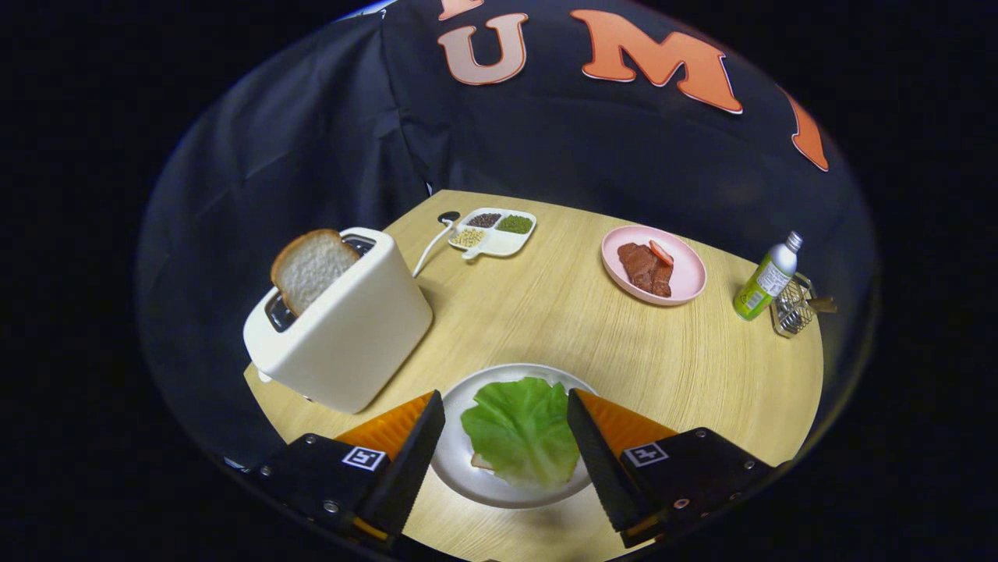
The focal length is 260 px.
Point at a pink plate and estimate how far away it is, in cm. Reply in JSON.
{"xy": [686, 278], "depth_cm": 38.0}
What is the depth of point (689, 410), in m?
0.231
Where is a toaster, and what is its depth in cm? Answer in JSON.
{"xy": [343, 327], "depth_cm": 20.7}
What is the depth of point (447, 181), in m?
0.919
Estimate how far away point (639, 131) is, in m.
0.415
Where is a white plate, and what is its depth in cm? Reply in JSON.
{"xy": [468, 476], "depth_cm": 19.6}
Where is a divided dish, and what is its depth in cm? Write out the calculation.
Pixel: (493, 232)
Endpoints: (449, 236), (534, 229)
Span in pixels = √((534 − 449)² + (236 − 229)²) = 85 px
Physical span ≈ 17.3 cm
Depth = focal length × physical span / span in pixels = 260 × 17.3 / 85 = 52.9 cm
